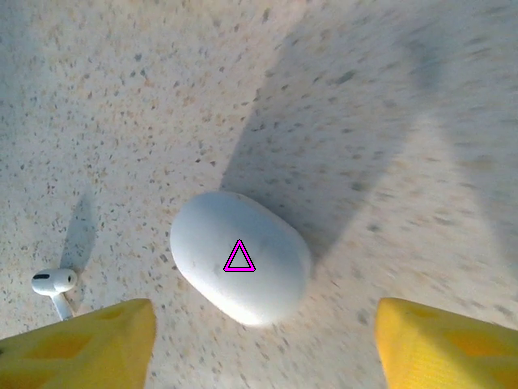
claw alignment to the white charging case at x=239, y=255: Left: 0.9 cm, up: 0.1 cm
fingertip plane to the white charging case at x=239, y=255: 2.7 cm
